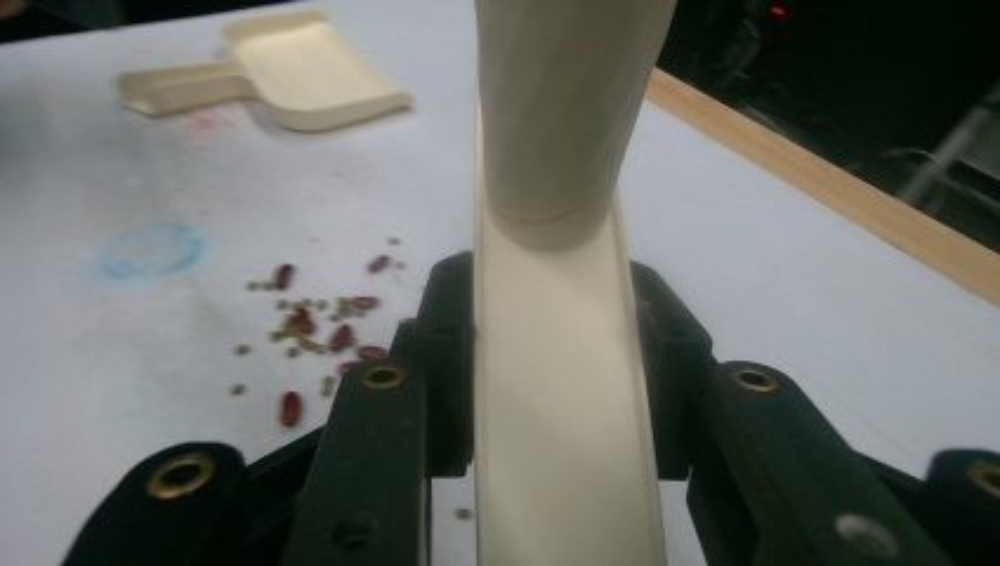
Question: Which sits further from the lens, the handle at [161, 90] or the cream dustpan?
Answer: cream dustpan

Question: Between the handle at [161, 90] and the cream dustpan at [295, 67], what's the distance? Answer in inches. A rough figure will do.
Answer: 4

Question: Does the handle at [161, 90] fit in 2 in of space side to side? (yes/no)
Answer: yes

